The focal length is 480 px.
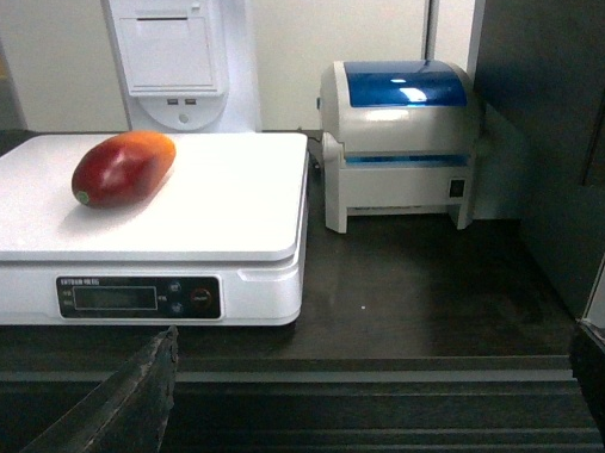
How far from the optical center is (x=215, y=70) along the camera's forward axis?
0.621m

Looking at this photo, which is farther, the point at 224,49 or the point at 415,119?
the point at 224,49

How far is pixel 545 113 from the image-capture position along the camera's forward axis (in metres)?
0.342

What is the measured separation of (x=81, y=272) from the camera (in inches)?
15.02

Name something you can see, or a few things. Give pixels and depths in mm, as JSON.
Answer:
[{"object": "printer", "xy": [400, 137], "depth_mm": 499}]

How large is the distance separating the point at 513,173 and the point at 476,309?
0.180 meters

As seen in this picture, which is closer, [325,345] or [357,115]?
[325,345]

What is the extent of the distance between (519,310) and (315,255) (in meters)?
0.210

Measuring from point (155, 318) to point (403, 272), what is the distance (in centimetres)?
24.4

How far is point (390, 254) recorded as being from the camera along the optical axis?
0.522m

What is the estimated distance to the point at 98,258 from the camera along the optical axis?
0.377m

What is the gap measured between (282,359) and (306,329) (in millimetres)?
40

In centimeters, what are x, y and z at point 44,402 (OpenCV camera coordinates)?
(-21.1, 14.5, 40.5)

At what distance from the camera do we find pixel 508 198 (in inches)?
21.61

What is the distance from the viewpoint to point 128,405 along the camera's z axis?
0.079m

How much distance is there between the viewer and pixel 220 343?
16.00 inches

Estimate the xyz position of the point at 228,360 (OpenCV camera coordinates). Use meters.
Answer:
(-0.059, 0.109, 0.392)

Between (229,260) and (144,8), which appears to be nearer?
(229,260)
